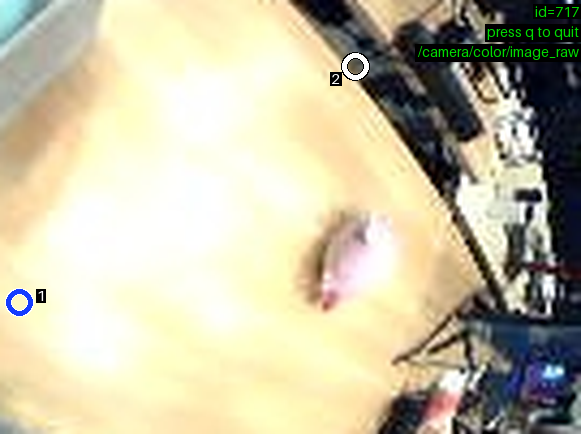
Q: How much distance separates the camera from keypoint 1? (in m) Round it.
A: 0.30 m.
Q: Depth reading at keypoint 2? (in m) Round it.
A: 1.52 m.
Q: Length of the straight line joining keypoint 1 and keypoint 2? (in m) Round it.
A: 1.62 m.
